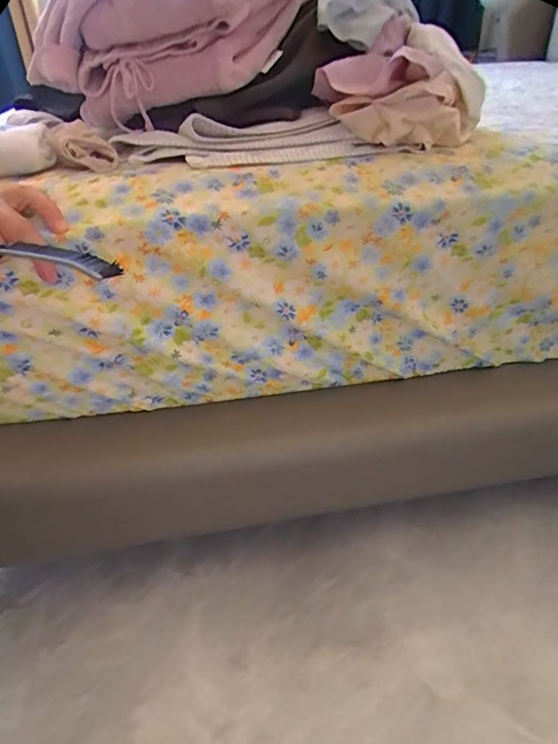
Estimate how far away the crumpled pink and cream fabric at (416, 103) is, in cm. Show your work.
Edge pixels: (329, 83), (485, 83)
Physical size ≈ 16.5 cm
Size in the image = 485 - 329 = 156 px
Focal length ≈ 470 px
Distance from the camera = focal length · physical size / size in the image = 470 · 16.5 / 156 = 49.7 cm
